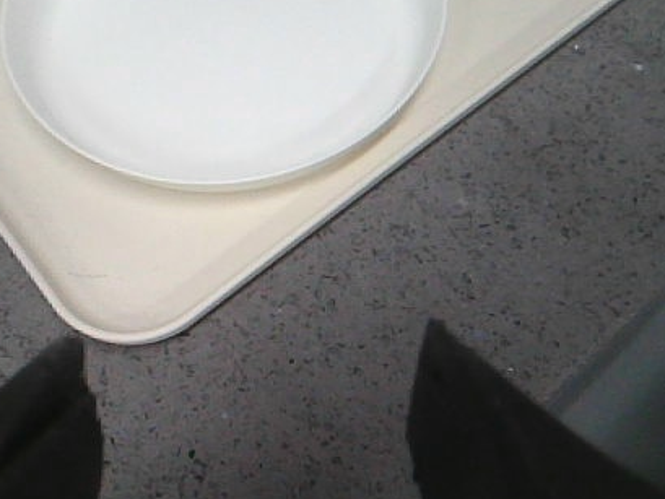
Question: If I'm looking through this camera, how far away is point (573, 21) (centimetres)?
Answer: About 33.8 centimetres

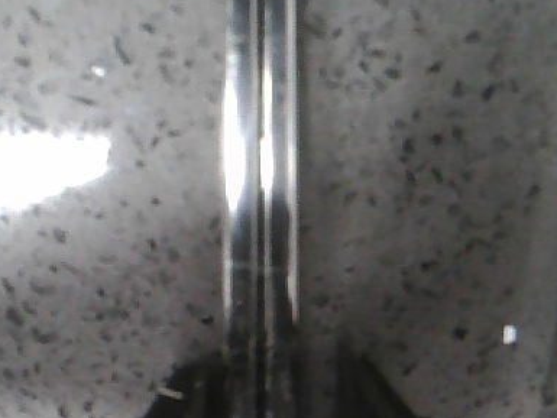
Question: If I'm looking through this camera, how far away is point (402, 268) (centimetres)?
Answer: About 11.8 centimetres

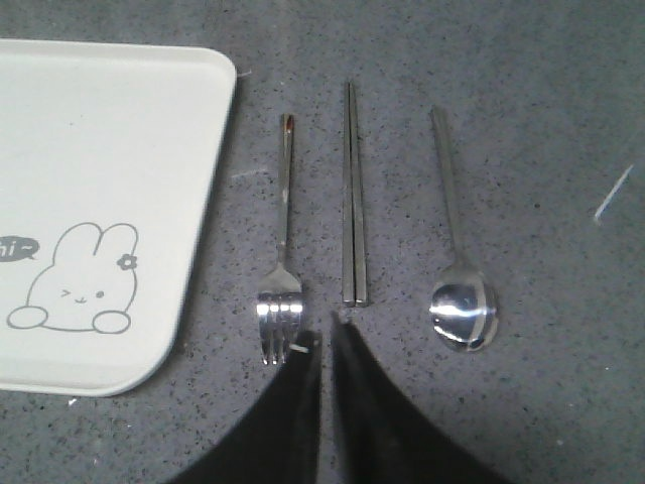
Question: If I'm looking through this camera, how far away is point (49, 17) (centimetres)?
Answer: About 43.1 centimetres

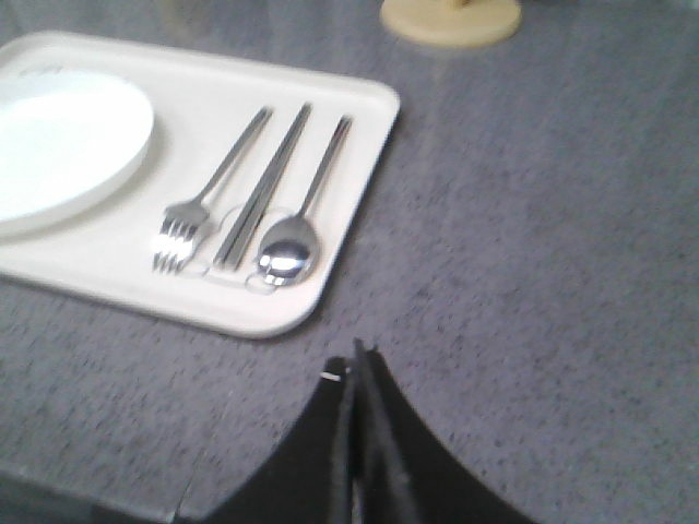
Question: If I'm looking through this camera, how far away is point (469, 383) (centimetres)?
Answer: About 27.7 centimetres

